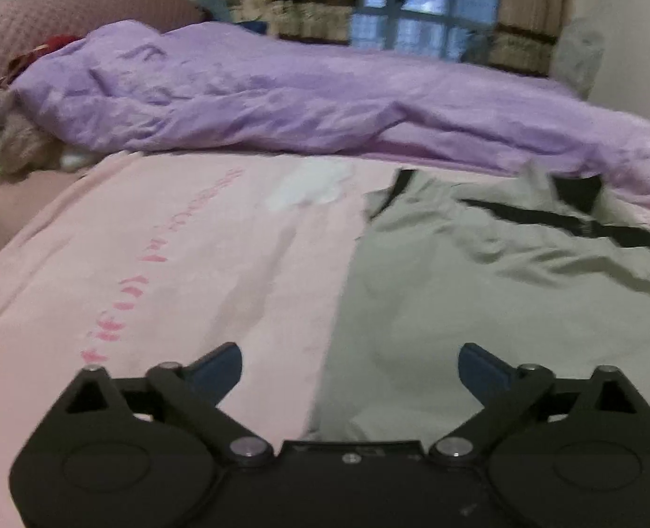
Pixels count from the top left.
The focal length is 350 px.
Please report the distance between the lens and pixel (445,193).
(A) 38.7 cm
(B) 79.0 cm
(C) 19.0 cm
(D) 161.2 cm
A
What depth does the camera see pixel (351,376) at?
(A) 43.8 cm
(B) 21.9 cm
B
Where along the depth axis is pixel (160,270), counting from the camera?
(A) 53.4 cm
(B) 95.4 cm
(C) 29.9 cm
C
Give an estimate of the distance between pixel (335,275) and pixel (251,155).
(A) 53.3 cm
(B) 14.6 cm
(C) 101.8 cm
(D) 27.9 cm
D
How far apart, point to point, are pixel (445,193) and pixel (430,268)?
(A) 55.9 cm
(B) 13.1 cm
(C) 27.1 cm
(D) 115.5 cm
B
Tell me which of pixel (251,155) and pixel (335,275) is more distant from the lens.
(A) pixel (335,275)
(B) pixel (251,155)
B
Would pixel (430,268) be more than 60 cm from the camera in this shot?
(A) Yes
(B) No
B
